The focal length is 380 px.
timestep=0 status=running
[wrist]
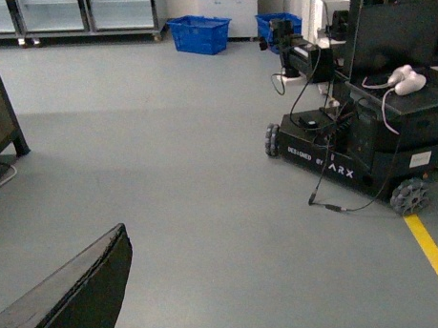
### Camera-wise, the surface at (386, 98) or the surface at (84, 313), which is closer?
the surface at (84, 313)

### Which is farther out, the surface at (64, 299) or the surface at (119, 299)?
the surface at (119, 299)

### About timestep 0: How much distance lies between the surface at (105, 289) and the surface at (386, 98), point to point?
1.110 m

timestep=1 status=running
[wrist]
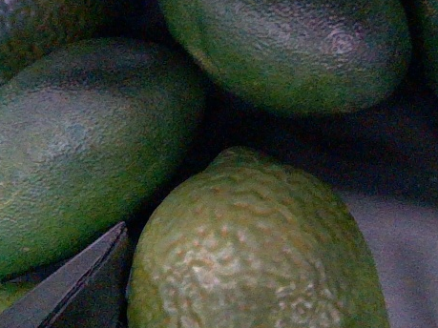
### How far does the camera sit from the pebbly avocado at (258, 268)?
0.073 m

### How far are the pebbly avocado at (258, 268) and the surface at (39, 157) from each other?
0.062 m

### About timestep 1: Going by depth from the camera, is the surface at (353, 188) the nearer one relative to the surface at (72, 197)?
no

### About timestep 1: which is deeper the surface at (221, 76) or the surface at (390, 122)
the surface at (390, 122)

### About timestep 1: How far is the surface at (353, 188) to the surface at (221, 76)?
0.062 m

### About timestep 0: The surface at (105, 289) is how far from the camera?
0.089 m

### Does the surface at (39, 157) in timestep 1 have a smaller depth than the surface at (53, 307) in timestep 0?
no

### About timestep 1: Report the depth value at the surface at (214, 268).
0.076 m

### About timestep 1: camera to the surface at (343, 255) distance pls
0.078 m

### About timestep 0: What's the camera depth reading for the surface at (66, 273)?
0.081 m

